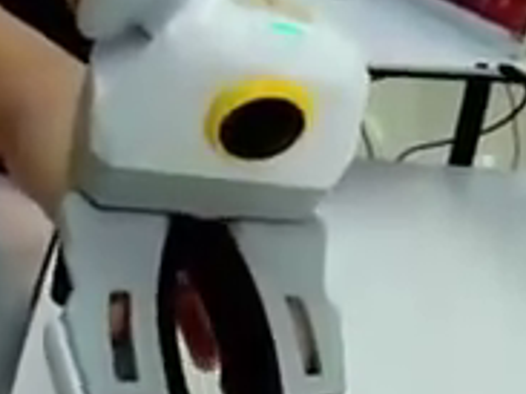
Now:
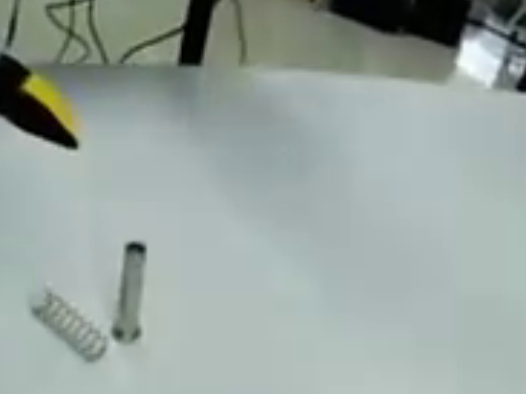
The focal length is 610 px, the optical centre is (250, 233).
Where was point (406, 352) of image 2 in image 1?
out of view
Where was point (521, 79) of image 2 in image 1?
out of view
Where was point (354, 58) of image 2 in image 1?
out of view
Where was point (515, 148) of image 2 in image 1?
out of view
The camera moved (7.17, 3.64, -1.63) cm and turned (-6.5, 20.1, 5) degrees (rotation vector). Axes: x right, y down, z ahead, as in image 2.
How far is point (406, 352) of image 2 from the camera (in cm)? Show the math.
Match in image 1: out of view, so can't triangulate
Depth by eye ≈ 37.1 cm
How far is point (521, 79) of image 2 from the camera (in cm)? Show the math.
Match in image 1: out of view, so can't triangulate
Depth by eye ≈ 438.4 cm
